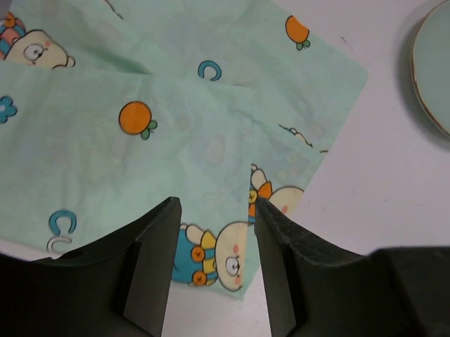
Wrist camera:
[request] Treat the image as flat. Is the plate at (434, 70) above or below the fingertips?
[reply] In the image, the plate at (434, 70) is above the fingertips.
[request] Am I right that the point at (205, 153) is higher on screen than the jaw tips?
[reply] Yes.
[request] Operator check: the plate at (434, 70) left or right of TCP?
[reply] Right for the plate at (434, 70).
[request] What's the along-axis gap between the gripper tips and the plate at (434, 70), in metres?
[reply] Approx. 0.243 m.
